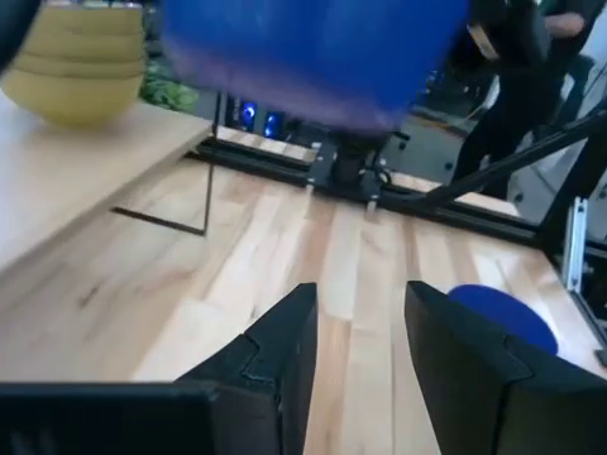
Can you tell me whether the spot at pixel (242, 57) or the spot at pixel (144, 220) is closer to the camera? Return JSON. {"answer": "spot at pixel (242, 57)"}
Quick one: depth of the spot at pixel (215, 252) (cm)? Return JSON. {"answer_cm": 50.9}
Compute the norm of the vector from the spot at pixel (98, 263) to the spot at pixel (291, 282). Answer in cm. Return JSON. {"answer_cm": 21.1}
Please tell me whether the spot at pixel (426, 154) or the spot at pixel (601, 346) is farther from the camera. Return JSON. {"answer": "spot at pixel (426, 154)"}
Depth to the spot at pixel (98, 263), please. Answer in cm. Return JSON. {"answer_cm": 45.1}
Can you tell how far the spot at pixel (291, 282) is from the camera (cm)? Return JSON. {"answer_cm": 48.6}
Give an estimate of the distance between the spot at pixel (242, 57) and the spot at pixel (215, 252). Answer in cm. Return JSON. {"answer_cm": 38.7}
